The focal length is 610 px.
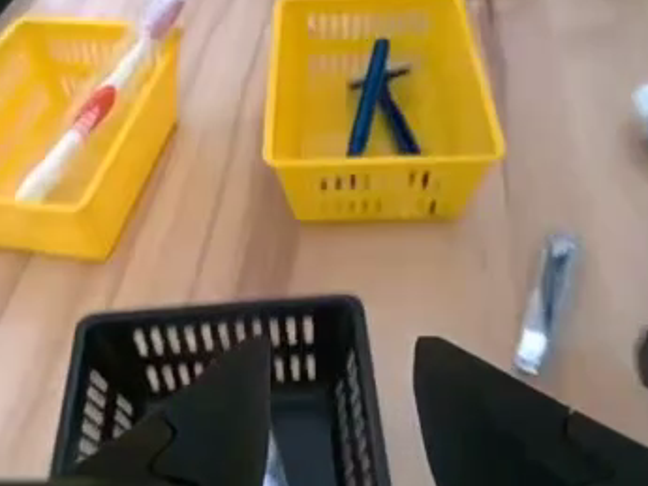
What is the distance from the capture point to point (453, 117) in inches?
13.70

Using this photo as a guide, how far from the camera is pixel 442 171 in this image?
0.30m

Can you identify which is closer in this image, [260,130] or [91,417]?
[91,417]

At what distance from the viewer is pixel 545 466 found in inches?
2.49

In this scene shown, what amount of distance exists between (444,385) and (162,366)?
0.19m

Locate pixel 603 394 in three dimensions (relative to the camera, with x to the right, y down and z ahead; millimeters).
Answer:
(122, 67, 269)

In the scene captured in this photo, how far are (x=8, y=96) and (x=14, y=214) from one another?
0.12 m

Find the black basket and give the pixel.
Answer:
(209, 349)

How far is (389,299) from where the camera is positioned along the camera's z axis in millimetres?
303

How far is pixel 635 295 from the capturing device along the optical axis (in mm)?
302

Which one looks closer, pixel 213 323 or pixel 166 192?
pixel 213 323

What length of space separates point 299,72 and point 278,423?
0.750ft

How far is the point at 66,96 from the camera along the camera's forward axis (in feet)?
1.31

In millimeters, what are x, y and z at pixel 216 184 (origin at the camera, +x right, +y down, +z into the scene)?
(-63, -34, 356)

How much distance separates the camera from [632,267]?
31.3 centimetres

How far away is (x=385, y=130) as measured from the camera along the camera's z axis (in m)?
0.38

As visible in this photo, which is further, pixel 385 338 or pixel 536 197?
pixel 536 197

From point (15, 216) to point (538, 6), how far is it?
396 mm
